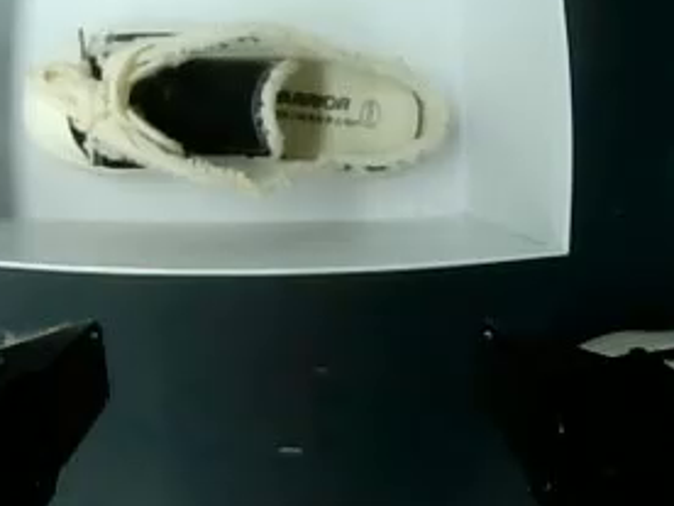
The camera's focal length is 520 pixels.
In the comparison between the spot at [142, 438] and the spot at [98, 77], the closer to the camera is the spot at [98, 77].
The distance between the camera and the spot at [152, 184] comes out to 33.0 cm.
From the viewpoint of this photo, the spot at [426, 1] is 32.3 cm away.
